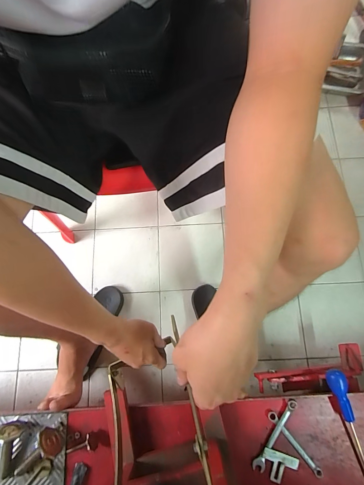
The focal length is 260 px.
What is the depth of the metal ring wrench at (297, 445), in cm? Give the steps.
Edges: (269, 412), (322, 476)
Physical span across the view ~ 16.3 cm
Span in the image = sqrt((322 - 269)**2 + (476 - 412)**2) = 83 px
Distance from the camera = focal length * physical span / span in the image = 260 * 16.3 / 83 = 51.1 cm
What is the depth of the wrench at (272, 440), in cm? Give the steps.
Edges: (294, 401), (253, 470)
Physical span across the view ~ 15.7 cm
Span in the image = sqrt((294 - 253)**2 + (470 - 401)**2) = 80 px
Distance from the camera = focal length * physical span / span in the image = 260 * 15.7 / 80 = 51.0 cm
